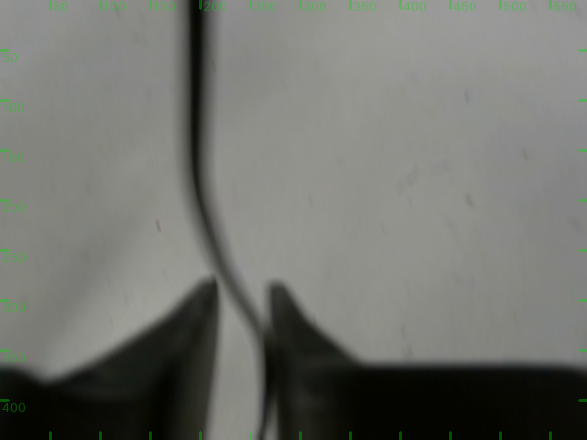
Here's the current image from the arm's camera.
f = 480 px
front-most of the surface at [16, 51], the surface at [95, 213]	the surface at [95, 213]
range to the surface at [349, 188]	11.1 inches
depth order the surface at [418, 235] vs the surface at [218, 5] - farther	the surface at [218, 5]
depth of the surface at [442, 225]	10.6 inches
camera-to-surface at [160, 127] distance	12.2 inches
